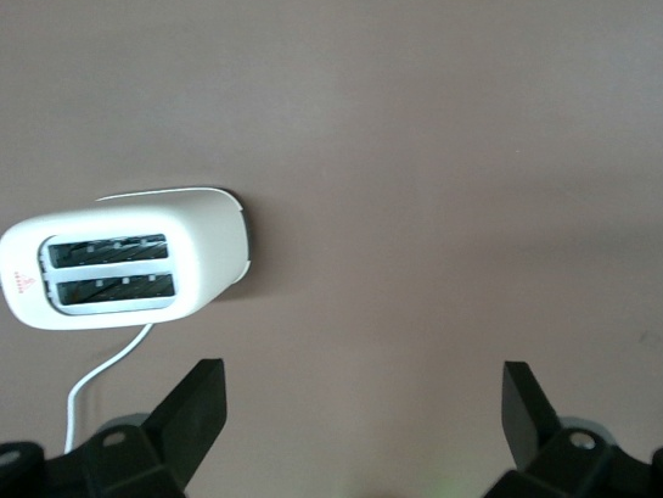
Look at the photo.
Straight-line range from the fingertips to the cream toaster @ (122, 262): 18 in.
